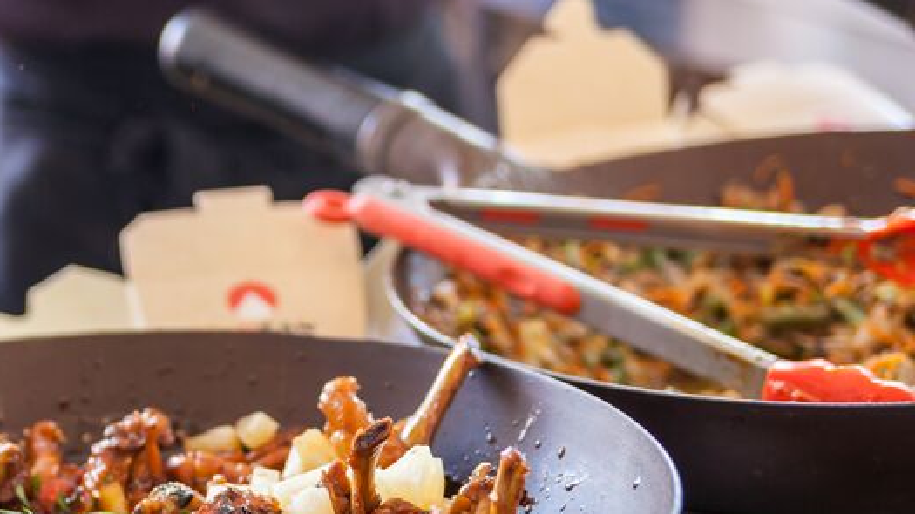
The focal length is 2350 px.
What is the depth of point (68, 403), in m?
0.92
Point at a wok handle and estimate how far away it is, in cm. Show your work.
Pixel: (333, 107)
Edges: (162, 40), (549, 183)
Span in the image = √((549 - 162)² + (183 - 40)²) = 413 px
Actual span ≈ 20.3 cm
Distance = focal length · actual span / span in the image = 2350 · 20.3 / 413 = 115.5 cm
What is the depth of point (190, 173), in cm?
142.0
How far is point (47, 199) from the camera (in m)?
1.45
